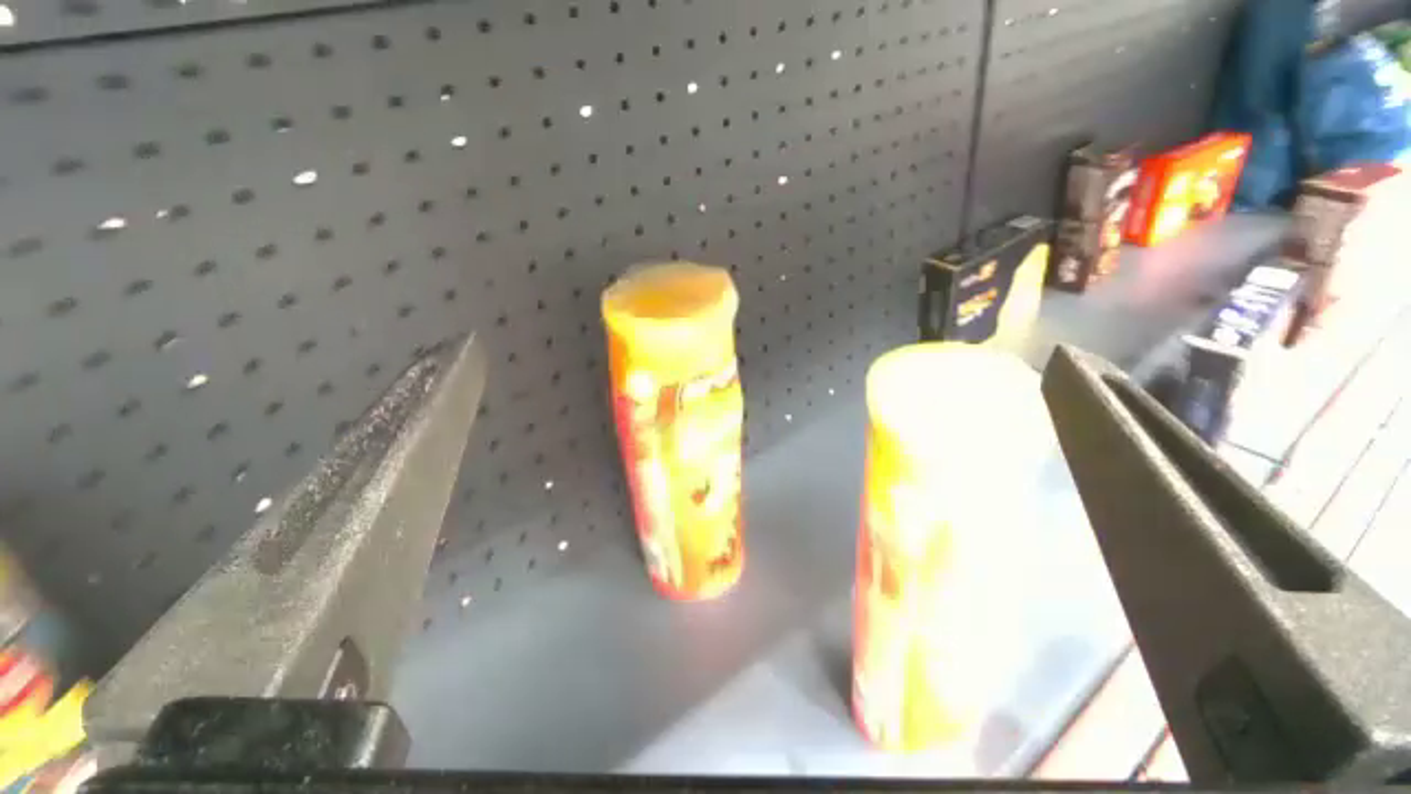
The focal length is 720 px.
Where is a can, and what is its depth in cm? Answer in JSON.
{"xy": [673, 301], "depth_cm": 38.0}
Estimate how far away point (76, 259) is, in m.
0.283
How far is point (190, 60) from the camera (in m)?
0.285
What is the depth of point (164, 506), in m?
0.333
